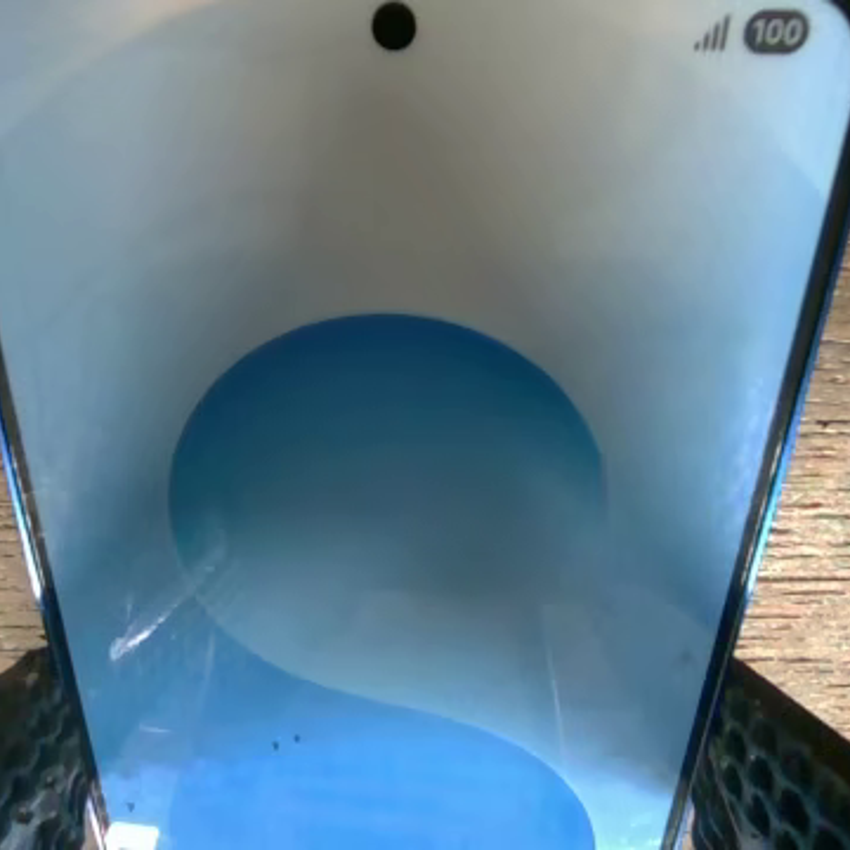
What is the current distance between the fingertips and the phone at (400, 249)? about 2.3 in
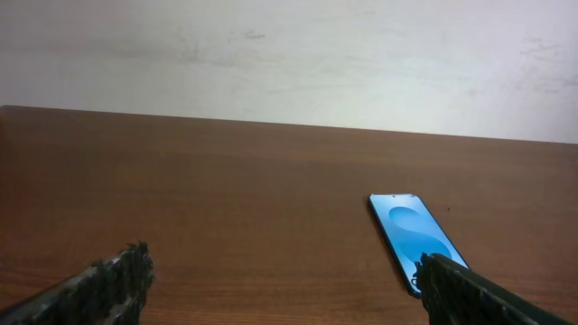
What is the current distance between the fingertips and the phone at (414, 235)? about 11.8 in
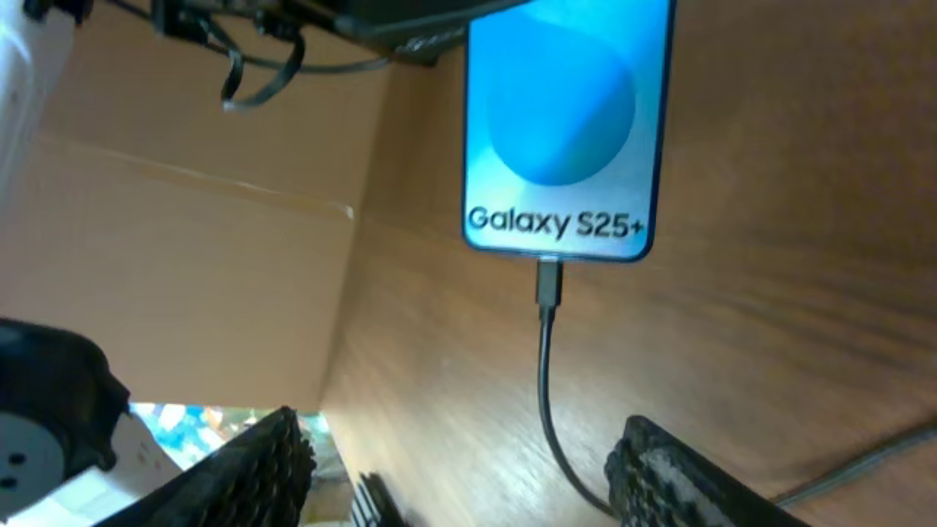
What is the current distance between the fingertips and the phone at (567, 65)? about 5.3 in
